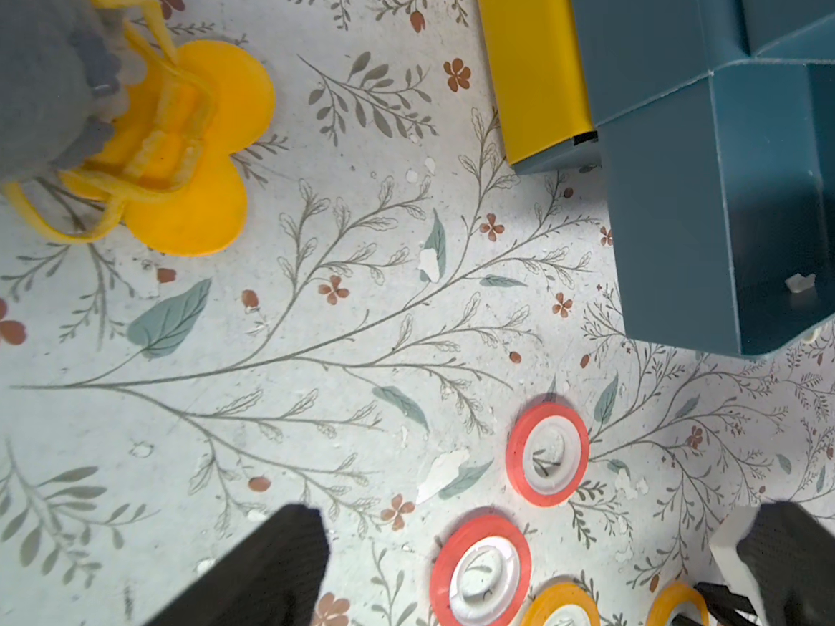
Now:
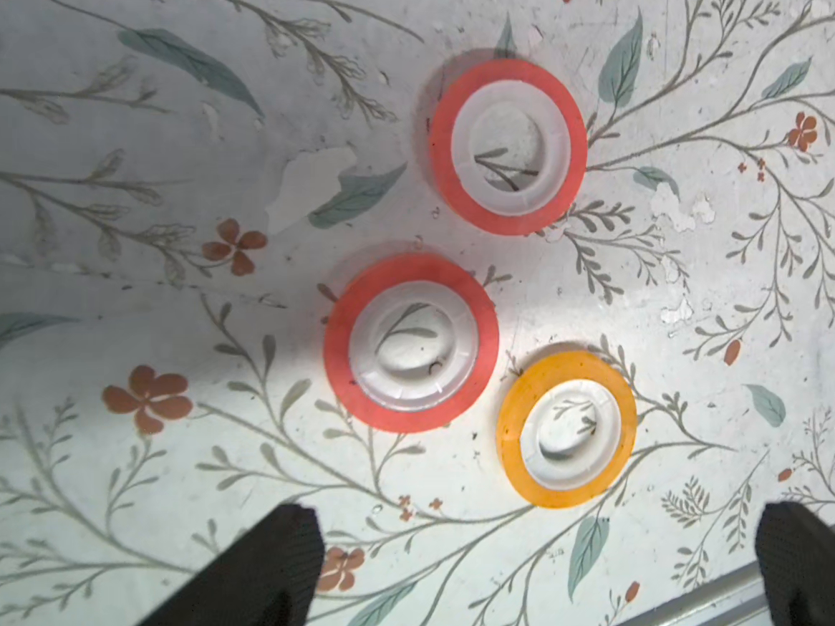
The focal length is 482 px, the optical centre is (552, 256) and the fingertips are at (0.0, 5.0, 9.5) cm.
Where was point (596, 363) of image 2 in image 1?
[579, 592]
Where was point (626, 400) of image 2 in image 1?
[594, 620]
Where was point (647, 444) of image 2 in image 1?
out of view
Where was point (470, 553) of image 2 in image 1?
out of view
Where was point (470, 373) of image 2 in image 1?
[511, 599]
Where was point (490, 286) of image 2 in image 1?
[526, 537]
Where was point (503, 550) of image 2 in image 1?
out of view
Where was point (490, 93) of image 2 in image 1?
[543, 420]
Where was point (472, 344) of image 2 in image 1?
[514, 577]
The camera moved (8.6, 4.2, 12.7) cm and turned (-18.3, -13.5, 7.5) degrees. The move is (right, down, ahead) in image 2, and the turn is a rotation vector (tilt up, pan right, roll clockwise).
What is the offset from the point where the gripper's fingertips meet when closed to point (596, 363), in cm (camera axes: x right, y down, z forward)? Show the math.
Same point in image 1: (579, 592)
Lens distortion: small
Without the rotation = (579, 592) rotated by (18.3, 13.5, -7.5) degrees = (715, 397)
Shift in x = 715 − 596 = 119 px
Pixels from centre = 715 − 552 = 163 px
Depth = (focal length × move right − pixels from centre × move ahead) / shift = (482 × 8.6 − 163 × 12.7) / 119 = (4145.2 − 2070.1) / 119 = 2075.1 / 119 = 17.4 cm
Right of the camera ≈ 1.6 cm
Down from the camera ≈ 3.7 cm
Offset = (right, down, depth) − fingertips = (1.6, 3.7, 17.4) − (0.0, 5.0, 9.5) = (1.6, -1.3, 7.9) cm
Between the fingers? no
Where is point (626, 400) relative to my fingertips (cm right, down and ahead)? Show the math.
Same point in image 1: (594, 620)
Lens distortion: small
Without the rotation = (594, 620) rotated by (18.3, 13.5, -7.5) degrees = (731, 418)
Shift in x = 731 − 626 = 105 px
Pixels from centre = 731 − 552 = 179 px
Depth = (focal length × move right − pixels from centre × move ahead) / shift = (482 × 8.6 − 179 × 12.7) / 105 = (4145.2 − 2273.3) / 105 = 1871.9 / 105 = 17.8 cm
Right of the camera ≈ 2.8 cm
Down from the camera ≈ 5.0 cm
Offset = (right, down, depth) − fingertips = (2.8, 5.0, 17.8) − (0.0, 5.0, 9.5) = (2.8, 0.0, 8.3) cm
Between the fingers? no
